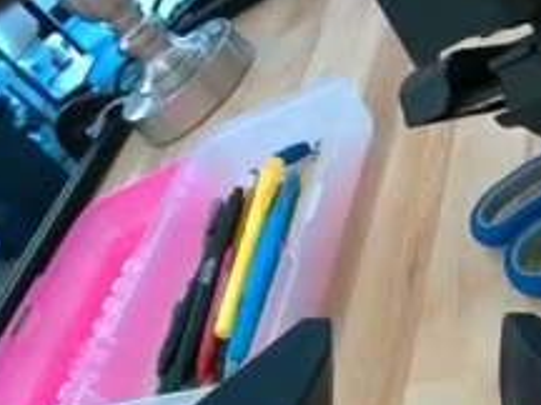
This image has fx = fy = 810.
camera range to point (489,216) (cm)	34.7
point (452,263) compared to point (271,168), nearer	point (452,263)
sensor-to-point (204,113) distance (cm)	69.8
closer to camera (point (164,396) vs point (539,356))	point (539,356)
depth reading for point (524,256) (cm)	31.7
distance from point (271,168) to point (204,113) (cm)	22.0
